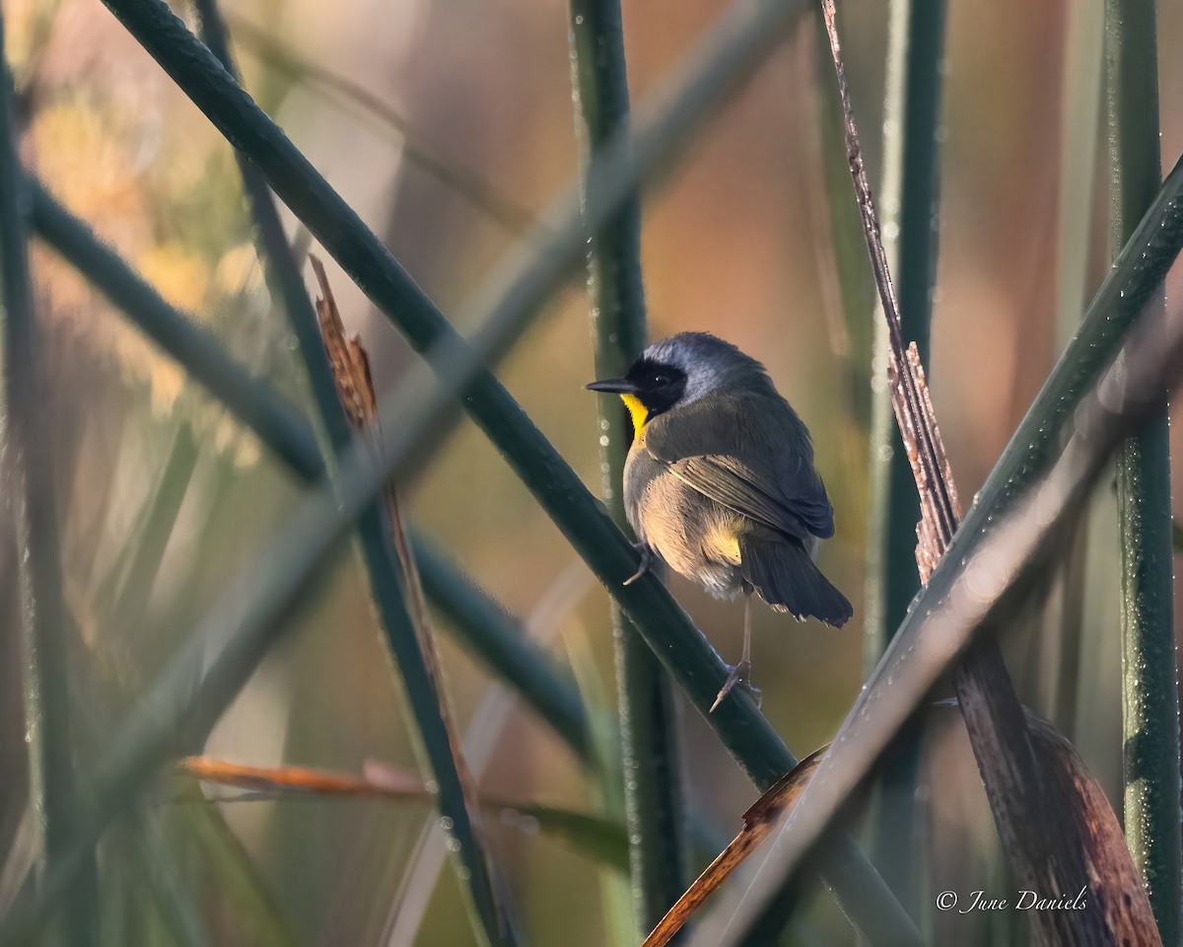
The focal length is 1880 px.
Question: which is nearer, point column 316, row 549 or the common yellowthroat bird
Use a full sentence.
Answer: Between point column 316, row 549 and the common yellowthroat bird, the one closer to the camera is point column 316, row 549.

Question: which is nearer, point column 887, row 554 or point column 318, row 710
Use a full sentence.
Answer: Between point column 887, row 554 and point column 318, row 710, the one closer to the camera is point column 887, row 554.

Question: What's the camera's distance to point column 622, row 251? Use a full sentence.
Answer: The distance from the camera to point column 622, row 251 is 0.393 m.

